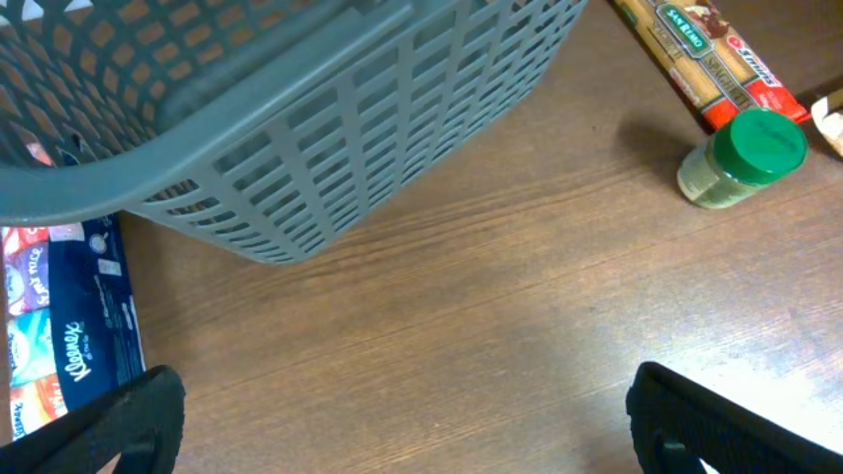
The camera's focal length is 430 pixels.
Q: I need the approach-axis distance from the fingertips to the long Kleenex tissue pack. [mm]
A: 200 mm.
Q: Is the long Kleenex tissue pack on the gripper's right or left side?
A: Left.
